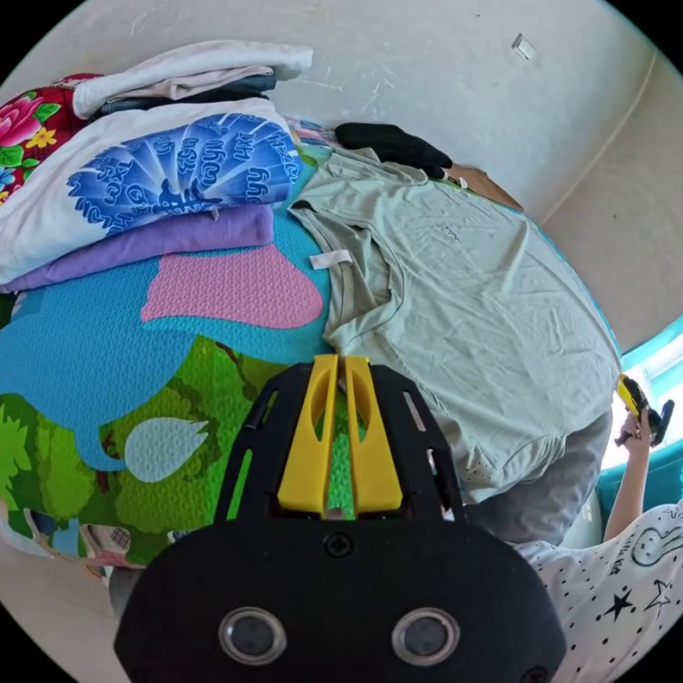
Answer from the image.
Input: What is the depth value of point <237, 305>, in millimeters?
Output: about 241 millimeters
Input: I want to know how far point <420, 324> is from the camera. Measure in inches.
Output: about 11.6 inches
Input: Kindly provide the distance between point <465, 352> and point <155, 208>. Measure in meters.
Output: about 0.381 meters
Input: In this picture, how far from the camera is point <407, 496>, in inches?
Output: about 2.4 inches
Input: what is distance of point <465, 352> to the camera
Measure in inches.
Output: about 11.3 inches
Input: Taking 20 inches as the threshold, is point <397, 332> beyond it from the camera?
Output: no
